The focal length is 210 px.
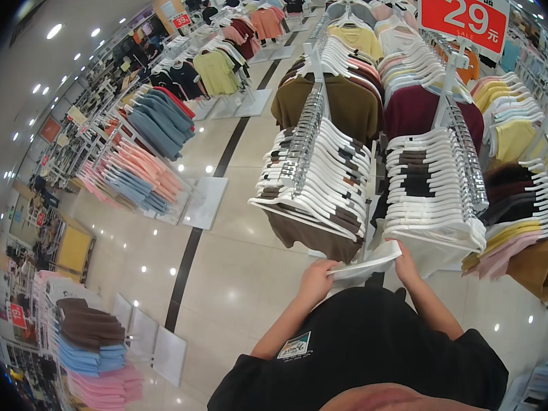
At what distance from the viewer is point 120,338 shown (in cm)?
105.6

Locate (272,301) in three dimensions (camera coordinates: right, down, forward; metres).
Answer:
(-0.019, 0.796, 1.632)

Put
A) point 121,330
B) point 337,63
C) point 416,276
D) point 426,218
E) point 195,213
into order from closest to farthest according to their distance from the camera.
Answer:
point 416,276, point 426,218, point 337,63, point 121,330, point 195,213

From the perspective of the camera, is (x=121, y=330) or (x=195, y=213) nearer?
(x=121, y=330)

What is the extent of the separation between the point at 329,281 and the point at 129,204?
1.97m

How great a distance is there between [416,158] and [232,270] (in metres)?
1.79

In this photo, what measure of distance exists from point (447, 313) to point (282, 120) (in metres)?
0.89

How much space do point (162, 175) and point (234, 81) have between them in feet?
4.60

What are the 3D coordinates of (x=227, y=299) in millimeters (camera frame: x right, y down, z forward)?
(-433, 848, 1759)

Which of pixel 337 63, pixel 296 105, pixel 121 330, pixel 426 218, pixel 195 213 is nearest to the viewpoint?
pixel 426 218

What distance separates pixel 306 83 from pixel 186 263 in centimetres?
212.5

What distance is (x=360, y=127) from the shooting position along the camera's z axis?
0.75m

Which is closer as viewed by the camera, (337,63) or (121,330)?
(337,63)

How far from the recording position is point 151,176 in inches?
53.50

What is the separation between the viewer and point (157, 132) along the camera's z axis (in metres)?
1.42

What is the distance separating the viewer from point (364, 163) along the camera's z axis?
659 mm

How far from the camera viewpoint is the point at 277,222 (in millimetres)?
854

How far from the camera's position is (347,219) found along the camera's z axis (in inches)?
22.70

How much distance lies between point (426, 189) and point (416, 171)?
7.4 centimetres

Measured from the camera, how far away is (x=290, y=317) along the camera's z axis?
0.45 metres

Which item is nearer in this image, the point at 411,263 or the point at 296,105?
the point at 411,263

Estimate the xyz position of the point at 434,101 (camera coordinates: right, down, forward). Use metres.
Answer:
(0.565, -0.374, 0.522)

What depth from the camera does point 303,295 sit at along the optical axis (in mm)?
471
